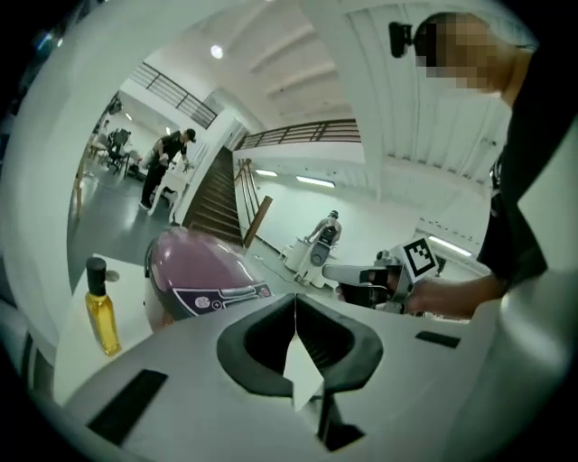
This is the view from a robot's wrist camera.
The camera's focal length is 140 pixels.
sensor-to-pixel [360, 203] distance: 3.1 m
pixel [374, 251]/pixel [297, 287] closer to camera: pixel [297, 287]
distance from pixel [364, 208] to pixel [330, 107]: 4.8 m
viewer distance to pixel [330, 107]: 4.5 m
Euclidean pixel [360, 203]–pixel [365, 193]: 0.3 m
